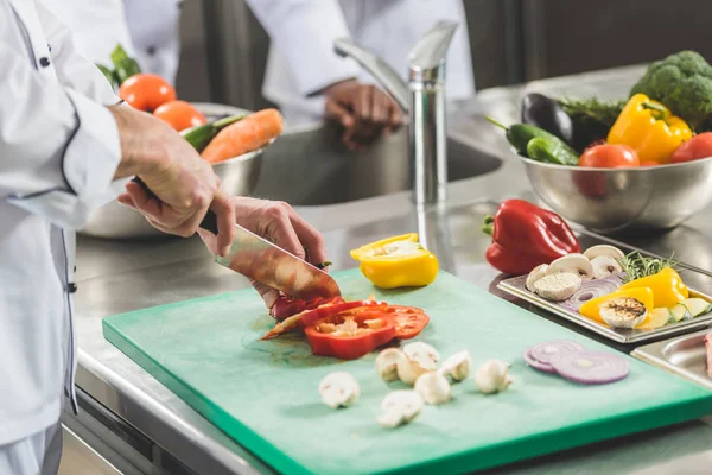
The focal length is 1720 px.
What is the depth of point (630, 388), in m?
1.686
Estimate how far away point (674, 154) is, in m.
2.079
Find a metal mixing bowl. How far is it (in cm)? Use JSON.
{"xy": [224, 170], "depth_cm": 222.1}
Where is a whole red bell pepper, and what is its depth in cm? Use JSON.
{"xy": [527, 238], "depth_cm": 202.7}
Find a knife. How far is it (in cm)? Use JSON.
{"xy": [268, 263], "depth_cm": 189.9}
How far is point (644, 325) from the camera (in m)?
1.824
